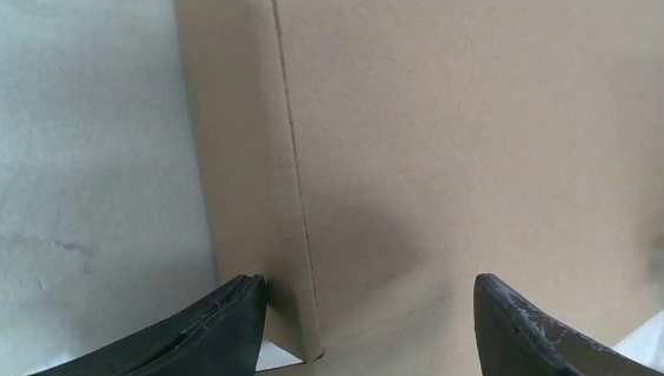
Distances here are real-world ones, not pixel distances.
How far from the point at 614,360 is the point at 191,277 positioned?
0.494ft

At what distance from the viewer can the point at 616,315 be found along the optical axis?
229mm

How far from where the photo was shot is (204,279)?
0.643ft

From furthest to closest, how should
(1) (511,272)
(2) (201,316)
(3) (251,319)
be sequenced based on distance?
(1) (511,272)
(3) (251,319)
(2) (201,316)

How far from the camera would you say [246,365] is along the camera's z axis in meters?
0.13

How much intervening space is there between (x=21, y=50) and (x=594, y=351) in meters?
0.17

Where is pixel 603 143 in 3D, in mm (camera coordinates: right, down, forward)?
(121, -20, 215)

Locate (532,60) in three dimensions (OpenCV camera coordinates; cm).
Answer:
(7.6, -4.8, 18.6)

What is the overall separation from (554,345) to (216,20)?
0.12 meters

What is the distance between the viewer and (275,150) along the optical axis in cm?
13.5

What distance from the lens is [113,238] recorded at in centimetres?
17.8

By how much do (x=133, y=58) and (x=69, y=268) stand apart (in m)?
0.07

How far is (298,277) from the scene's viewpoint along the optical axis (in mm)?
139

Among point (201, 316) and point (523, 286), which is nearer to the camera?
point (201, 316)

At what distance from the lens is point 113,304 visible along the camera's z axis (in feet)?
0.59

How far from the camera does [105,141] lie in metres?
0.17

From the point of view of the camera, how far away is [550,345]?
0.09 metres

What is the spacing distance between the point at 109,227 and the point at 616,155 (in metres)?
0.21

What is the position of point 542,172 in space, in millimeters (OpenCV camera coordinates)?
(83, -6, 192)

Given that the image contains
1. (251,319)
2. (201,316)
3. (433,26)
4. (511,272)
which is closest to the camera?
(201,316)

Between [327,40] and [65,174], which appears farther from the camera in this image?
[65,174]

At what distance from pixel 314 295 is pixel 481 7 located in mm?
111
